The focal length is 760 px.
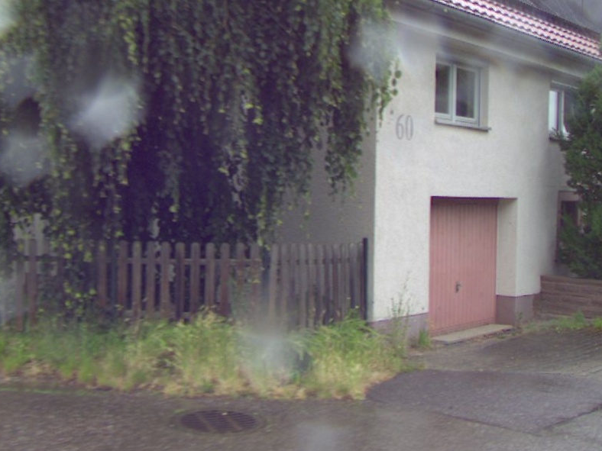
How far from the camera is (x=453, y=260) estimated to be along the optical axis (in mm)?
11309

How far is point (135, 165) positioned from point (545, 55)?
689 cm

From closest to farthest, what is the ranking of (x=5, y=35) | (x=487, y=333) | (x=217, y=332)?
(x=5, y=35) < (x=217, y=332) < (x=487, y=333)

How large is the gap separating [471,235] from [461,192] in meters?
1.03

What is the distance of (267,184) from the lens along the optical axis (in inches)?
341

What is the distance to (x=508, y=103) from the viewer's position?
11835mm

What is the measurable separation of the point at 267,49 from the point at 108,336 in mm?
3305

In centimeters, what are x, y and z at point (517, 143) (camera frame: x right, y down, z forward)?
(318, -119, 1206)

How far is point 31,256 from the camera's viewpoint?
8.11 m

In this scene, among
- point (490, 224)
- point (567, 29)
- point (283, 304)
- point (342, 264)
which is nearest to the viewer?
point (283, 304)

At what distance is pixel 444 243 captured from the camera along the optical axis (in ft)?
36.4

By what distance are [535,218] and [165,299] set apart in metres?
6.86

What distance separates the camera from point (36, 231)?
28.1 feet

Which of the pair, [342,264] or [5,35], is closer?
[5,35]

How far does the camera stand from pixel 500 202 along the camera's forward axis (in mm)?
12385

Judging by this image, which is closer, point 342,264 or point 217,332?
point 217,332

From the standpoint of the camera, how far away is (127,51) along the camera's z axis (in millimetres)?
6342

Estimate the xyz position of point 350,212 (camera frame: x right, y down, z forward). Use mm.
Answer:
(572, -154, 9587)

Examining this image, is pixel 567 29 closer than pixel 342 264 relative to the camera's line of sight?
No

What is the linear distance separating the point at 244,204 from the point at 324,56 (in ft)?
8.22

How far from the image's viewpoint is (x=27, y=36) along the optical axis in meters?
6.17

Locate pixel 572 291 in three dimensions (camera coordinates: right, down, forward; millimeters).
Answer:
(4142, 984, 12700)

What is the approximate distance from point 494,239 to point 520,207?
0.61 m
